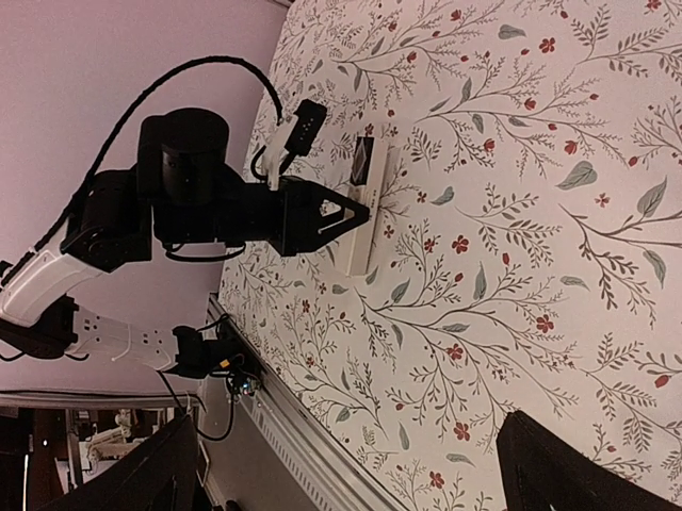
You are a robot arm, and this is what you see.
fingers to the remote at <362, 240> forward along the tool axis:
12 inches
lateral correction for the remote at <362, 240>:
right 1 inch
